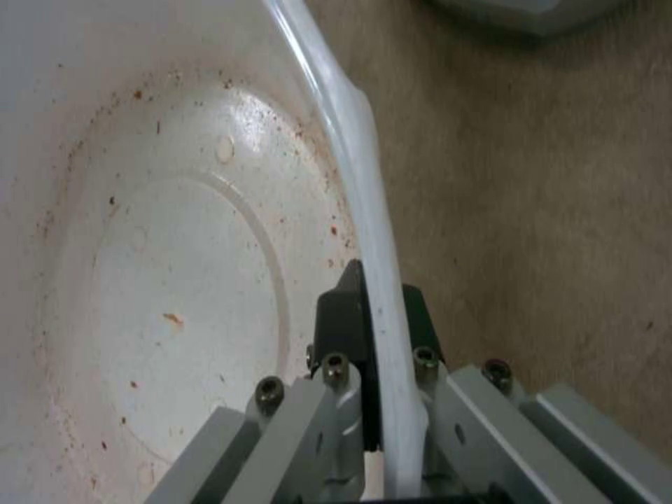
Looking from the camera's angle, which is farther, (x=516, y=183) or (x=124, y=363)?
(x=516, y=183)

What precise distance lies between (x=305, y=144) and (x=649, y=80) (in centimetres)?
63.1

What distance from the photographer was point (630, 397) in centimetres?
55.7

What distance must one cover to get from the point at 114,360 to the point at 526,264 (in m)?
0.624

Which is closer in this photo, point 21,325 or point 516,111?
point 21,325

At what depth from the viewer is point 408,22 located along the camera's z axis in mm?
675

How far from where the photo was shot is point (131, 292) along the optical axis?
0.193m

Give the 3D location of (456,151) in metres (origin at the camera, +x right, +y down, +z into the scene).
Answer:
(0.227, -0.143, 0.648)

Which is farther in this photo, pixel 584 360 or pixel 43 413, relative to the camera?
pixel 584 360

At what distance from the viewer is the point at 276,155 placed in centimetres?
17.4

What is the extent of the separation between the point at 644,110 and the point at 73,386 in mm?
745

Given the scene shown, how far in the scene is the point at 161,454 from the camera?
0.190m

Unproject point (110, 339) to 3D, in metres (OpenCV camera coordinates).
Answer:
(-0.130, 0.037, 0.195)

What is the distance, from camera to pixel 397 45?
2.250ft

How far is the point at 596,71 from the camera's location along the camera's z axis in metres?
0.552

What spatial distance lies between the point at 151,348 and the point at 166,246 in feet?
0.145

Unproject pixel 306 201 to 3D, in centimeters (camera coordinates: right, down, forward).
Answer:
(-1.5, -1.9, 17.3)

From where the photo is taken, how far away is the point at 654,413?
546 millimetres

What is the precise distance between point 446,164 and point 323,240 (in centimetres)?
54.6

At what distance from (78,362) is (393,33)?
0.675 metres

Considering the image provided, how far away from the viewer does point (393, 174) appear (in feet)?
2.308
